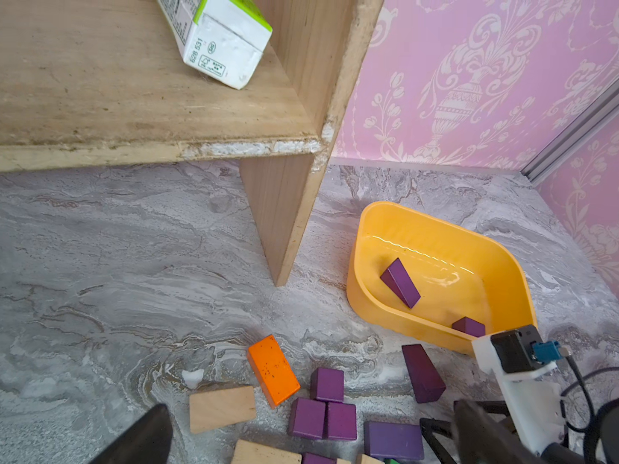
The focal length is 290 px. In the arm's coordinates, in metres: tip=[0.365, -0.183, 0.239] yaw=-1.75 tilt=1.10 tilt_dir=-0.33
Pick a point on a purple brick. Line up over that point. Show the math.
Purple brick: at (395, 276)
Spot straight below the gripper: (251, 447)
Gap right in the image: about 0.177 m
Gap up in the image: about 0.191 m
Image right, in the arm's axes = (cos(yaw), sin(yaw)) = (cos(-1.75), sin(-1.75)) = (-0.178, -0.984)
Image up, in the arm's axes = (-sin(yaw), cos(yaw)) = (0.984, -0.178)
Move = gap right * image right + gap up * image up = 0.177 * (-0.178, -0.984) + 0.191 * (0.984, -0.178) = (0.156, -0.208) m
Target = tip + move = (0.365, -0.183) + (0.156, -0.208) = (0.521, -0.391) m
Distance to move = sqrt(0.156^2 + (-0.208)^2) = 0.260 m
Already lined up (within 0.02 m)? 0.260 >= 0.02, so no
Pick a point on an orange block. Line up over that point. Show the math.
Orange block: at (267, 360)
Spot straight below the gripper: (251, 447)
Gap right in the image: about 0.007 m
Gap up in the image: about 0.071 m
Image right, in the arm's axes = (cos(yaw), sin(yaw)) = (cos(-1.75), sin(-1.75)) = (-0.178, -0.984)
Image up, in the arm's axes = (-sin(yaw), cos(yaw)) = (0.984, -0.178)
Move = gap right * image right + gap up * image up = 0.007 * (-0.178, -0.984) + 0.071 * (0.984, -0.178) = (0.069, -0.020) m
Target = tip + move = (0.365, -0.183) + (0.069, -0.020) = (0.434, -0.203) m
Distance to move = sqrt(0.069^2 + (-0.020)^2) = 0.072 m
Already lined up (within 0.02 m)? 0.072 >= 0.02, so no
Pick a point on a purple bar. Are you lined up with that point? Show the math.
Purple bar: at (392, 440)
Spot straight below the gripper: (251, 447)
Gap right in the image: about 0.145 m
Gap up in the image: about 0.008 m
Image right, in the arm's axes = (cos(yaw), sin(yaw)) = (cos(-1.75), sin(-1.75)) = (-0.178, -0.984)
Image up, in the arm's axes = (-sin(yaw), cos(yaw)) = (0.984, -0.178)
Move = gap right * image right + gap up * image up = 0.145 * (-0.178, -0.984) + 0.008 * (0.984, -0.178) = (-0.018, -0.144) m
Target = tip + move = (0.365, -0.183) + (-0.018, -0.144) = (0.347, -0.327) m
Distance to move = sqrt((-0.018)^2 + (-0.144)^2) = 0.145 m
Lined up (within 0.02 m)? 0.145 >= 0.02, so no
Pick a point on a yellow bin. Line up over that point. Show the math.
Yellow bin: at (466, 274)
Spot straight below the gripper: (251, 447)
Gap right in the image: about 0.316 m
Gap up in the image: about 0.221 m
Image right, in the arm's axes = (cos(yaw), sin(yaw)) = (cos(-1.75), sin(-1.75)) = (-0.178, -0.984)
Image up, in the arm's axes = (-sin(yaw), cos(yaw)) = (0.984, -0.178)
Move = gap right * image right + gap up * image up = 0.316 * (-0.178, -0.984) + 0.221 * (0.984, -0.178) = (0.161, -0.350) m
Target = tip + move = (0.365, -0.183) + (0.161, -0.350) = (0.526, -0.533) m
Distance to move = sqrt(0.161^2 + (-0.350)^2) = 0.385 m
Already lined up (within 0.02 m)? 0.385 >= 0.02, so no
